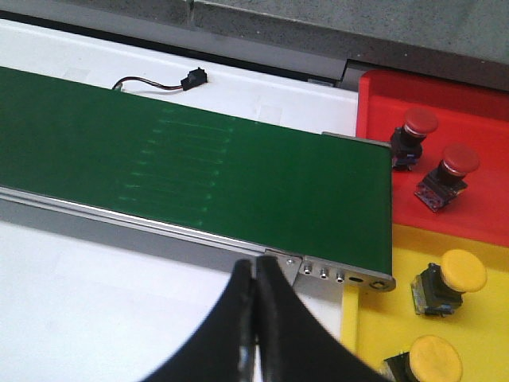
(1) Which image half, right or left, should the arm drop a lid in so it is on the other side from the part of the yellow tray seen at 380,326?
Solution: Left
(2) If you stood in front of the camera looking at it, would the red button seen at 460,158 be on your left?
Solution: Yes
